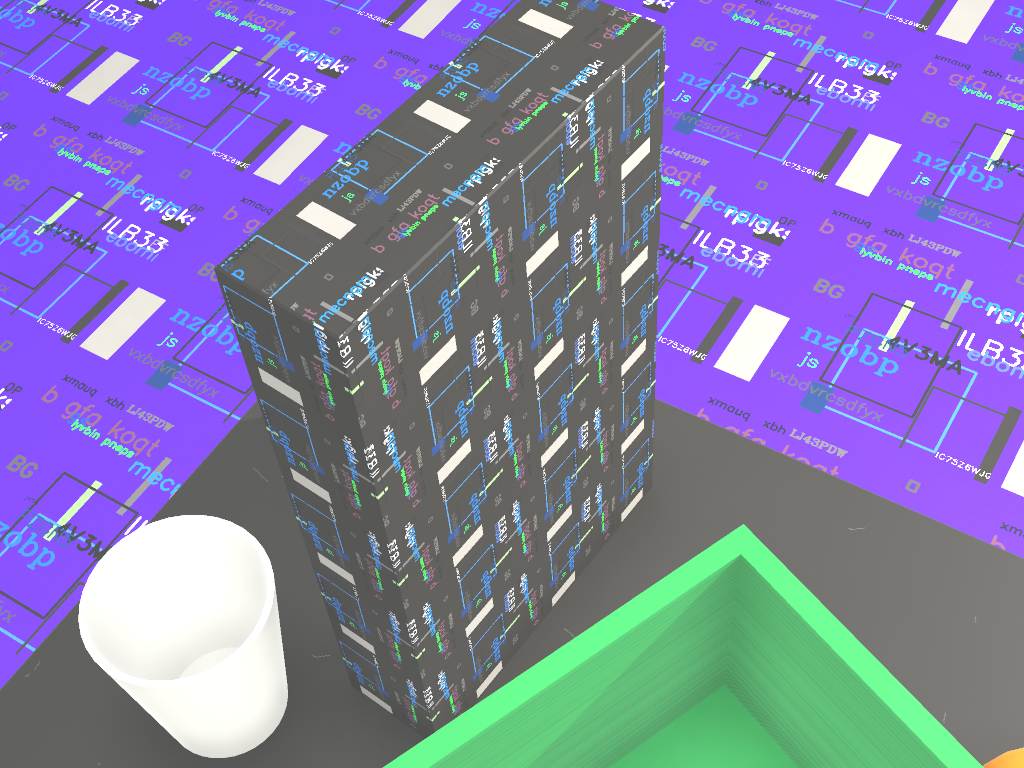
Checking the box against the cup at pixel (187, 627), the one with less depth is the box.
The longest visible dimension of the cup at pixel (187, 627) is eleven centimetres.
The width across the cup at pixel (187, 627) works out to eight centimetres.
